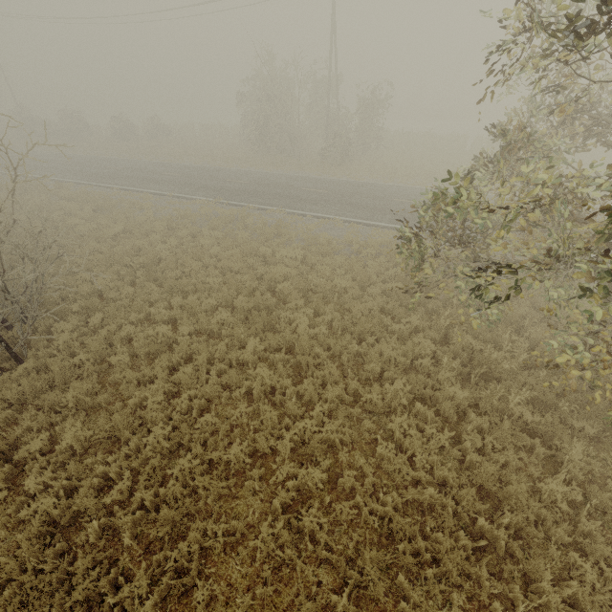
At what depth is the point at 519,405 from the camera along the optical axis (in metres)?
6.51

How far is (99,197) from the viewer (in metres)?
18.9

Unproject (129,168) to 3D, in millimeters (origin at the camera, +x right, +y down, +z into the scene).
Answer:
(-14189, -11036, 24609)

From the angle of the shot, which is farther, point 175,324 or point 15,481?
point 175,324

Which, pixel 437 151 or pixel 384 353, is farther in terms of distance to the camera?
pixel 437 151

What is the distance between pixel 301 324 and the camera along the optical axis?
8734 millimetres

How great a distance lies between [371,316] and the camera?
9.67 meters

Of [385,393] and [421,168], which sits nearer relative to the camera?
[385,393]

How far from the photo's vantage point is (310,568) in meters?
4.79

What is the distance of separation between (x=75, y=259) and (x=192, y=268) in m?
4.96

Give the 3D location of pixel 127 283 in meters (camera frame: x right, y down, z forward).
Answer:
(-6.59, -0.83, 11.31)

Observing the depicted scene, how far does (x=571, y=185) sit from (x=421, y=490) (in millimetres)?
5599

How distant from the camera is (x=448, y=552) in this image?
15.6ft

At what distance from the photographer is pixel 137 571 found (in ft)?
15.2

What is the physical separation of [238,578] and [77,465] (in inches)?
150

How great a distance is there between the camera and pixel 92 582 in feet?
14.3

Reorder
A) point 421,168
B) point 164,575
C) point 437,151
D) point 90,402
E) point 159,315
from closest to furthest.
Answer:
point 164,575, point 90,402, point 159,315, point 421,168, point 437,151

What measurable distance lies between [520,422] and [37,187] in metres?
28.9

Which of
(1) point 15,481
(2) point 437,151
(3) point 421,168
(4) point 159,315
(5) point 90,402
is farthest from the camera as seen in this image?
(2) point 437,151

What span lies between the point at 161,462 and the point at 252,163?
24.8 meters

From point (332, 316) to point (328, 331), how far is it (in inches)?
24.0

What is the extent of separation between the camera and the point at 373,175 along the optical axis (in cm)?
2297
